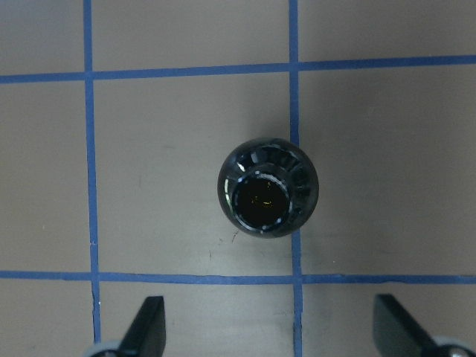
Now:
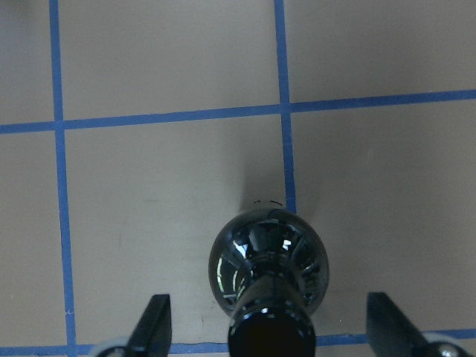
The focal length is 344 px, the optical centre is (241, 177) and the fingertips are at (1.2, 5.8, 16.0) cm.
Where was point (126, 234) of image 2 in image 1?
[145, 177]
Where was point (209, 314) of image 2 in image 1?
[216, 251]
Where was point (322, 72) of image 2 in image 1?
[331, 33]
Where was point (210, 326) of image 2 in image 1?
[217, 261]
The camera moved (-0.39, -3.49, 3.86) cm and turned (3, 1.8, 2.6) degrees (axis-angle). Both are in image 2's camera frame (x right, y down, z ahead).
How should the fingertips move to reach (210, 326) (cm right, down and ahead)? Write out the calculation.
In image 1: (217, 261)
Lens distortion: small
With the camera's turn undone = (217, 261) rotated by (-3, -1.8, -2.6) degrees = (210, 282)
Parallax in y = 282 − 326 = -44 px
Pixels from centre = 282 − 177 = 105 px
Depth = (focal length × move down − pixels from centre × move ahead) / parallax = (344 × (-3.49) − 105 × 3.86) / (-44) = (-1200.56 − 405.3) / (-44) = -1605.86 / (-44) = 36.5 cm
Right of the camera = (x − centre x) × depth / focal length = (210 − 241) × 36.5 / 344 = -3.3 cm
Down from the camera = (y − centre y) × depth / focal length = (326 − 177) × 36.5 / 344 = 15.8 cm
Offset = (right, down, depth) − fingertips = (-3.3, 15.8, 36.5) − (1.2, 5.8, 16.0) = (-4.5, 10.0, 20.5) cm
Is that point where the fingertips would close? no
